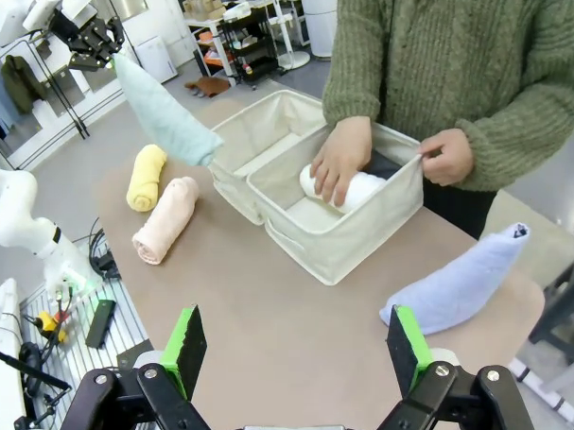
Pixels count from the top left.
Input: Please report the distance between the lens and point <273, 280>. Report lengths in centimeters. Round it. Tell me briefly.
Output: The camera is separated from point <273, 280> by 65 cm.
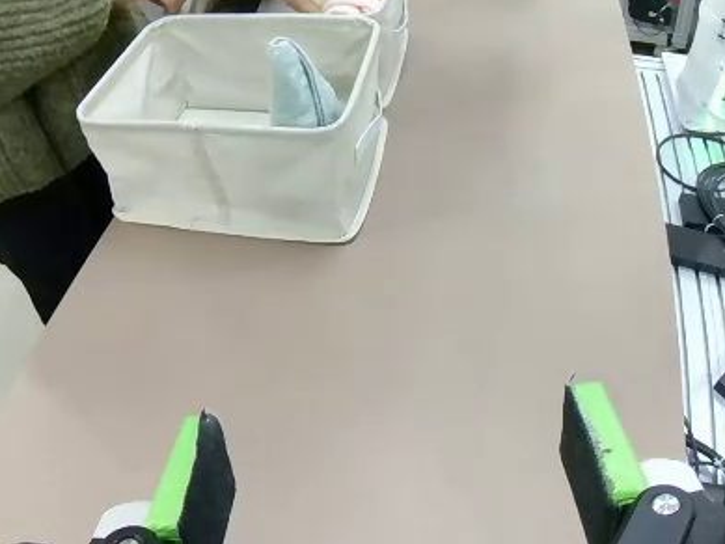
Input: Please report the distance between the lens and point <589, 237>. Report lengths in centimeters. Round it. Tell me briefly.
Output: The camera is separated from point <589, 237> by 67 cm.
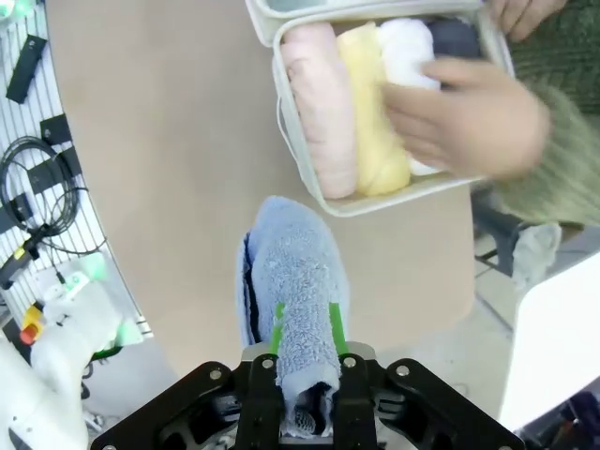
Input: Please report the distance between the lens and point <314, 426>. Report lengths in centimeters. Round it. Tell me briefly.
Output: The camera is separated from point <314, 426> by 9 cm.
